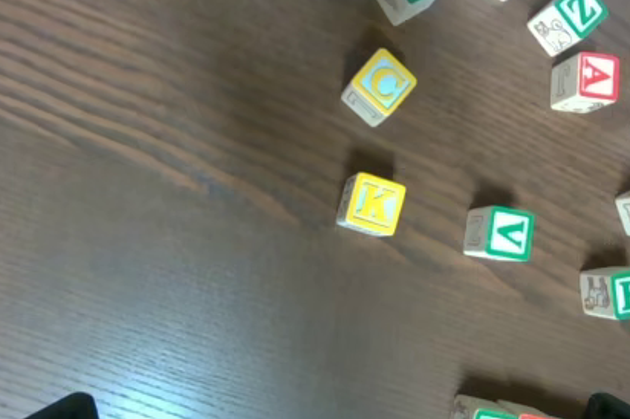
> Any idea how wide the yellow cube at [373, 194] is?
I'd say 3.4 cm.
